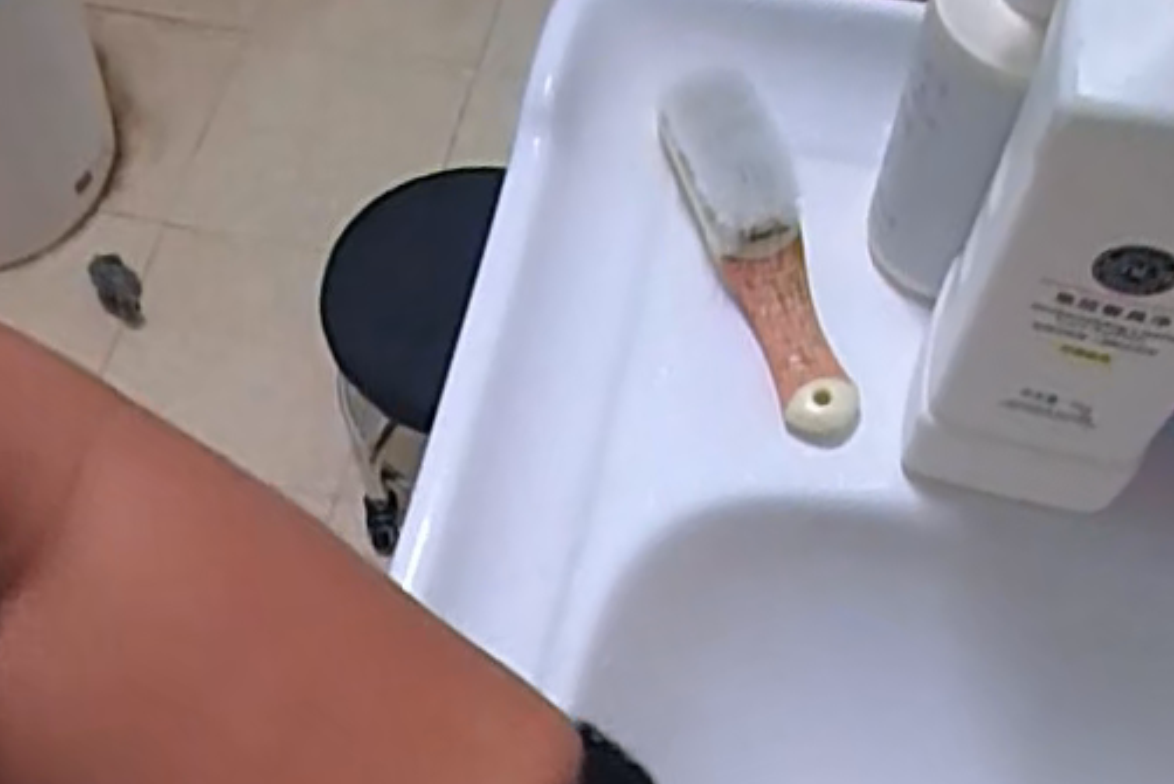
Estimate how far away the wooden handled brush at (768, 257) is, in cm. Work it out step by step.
Edge pixels: (693, 73), (844, 443)
Physical span across the view ≈ 15.6 cm
Span in pixels = √((844 − 693)² + (443 − 73)²) = 400 px
Focal length ≈ 1330 px
Distance from the camera = focal length × physical span ÷ span in pixels = 1330 × 15.6 ÷ 400 = 51.9 cm
